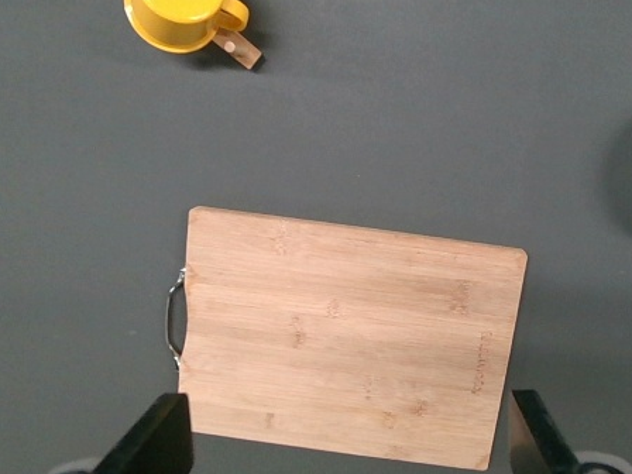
the wooden board at x=349, y=340 width estimate = 323 millimeters
the wooden board at x=349, y=340 z distance from camera = 551 millimeters
